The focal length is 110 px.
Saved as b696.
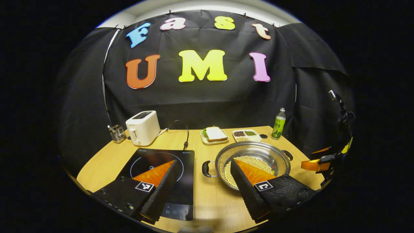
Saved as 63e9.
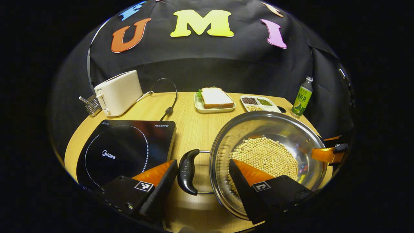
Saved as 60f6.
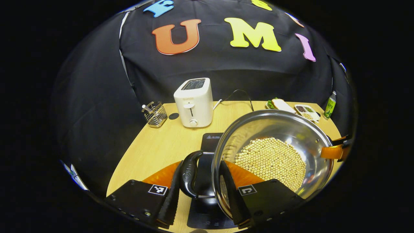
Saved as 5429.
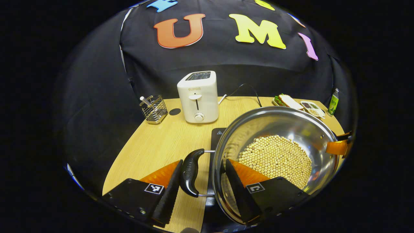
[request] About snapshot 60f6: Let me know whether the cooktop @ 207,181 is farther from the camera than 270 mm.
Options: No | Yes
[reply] No
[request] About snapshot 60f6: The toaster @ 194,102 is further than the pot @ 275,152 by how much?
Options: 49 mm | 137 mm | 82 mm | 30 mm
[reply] 137 mm
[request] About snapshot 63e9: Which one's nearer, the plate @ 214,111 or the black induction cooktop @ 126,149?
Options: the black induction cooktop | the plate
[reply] the black induction cooktop
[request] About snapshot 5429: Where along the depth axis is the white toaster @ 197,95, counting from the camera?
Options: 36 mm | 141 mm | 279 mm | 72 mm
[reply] 279 mm
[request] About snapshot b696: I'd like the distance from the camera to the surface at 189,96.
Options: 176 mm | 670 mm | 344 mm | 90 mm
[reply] 670 mm
